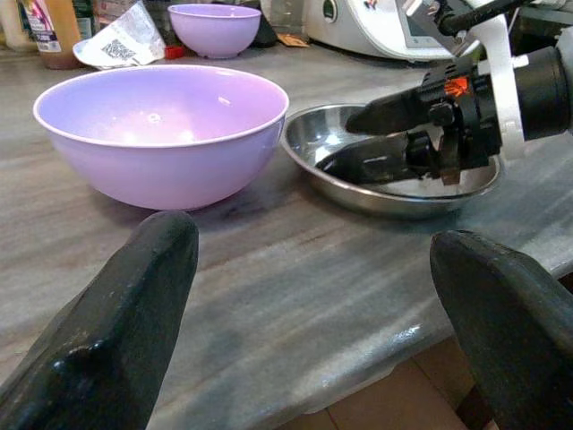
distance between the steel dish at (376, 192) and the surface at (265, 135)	74 mm
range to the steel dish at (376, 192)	212 mm
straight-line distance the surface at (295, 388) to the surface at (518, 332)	97 mm
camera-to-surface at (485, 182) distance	232 mm
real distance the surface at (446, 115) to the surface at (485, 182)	64 mm
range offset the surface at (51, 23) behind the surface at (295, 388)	287 mm
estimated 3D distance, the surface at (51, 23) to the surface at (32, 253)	372 mm
